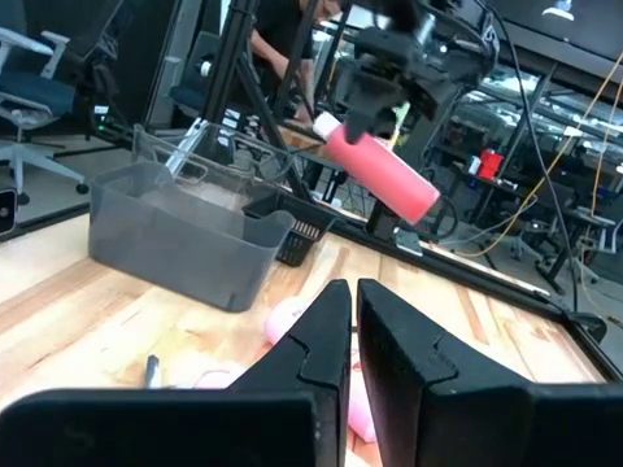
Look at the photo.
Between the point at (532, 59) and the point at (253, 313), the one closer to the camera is the point at (253, 313).
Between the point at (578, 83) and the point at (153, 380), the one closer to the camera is the point at (153, 380).
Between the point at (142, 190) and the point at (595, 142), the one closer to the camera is the point at (142, 190).
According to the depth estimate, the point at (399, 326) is 7.6 cm from the camera.
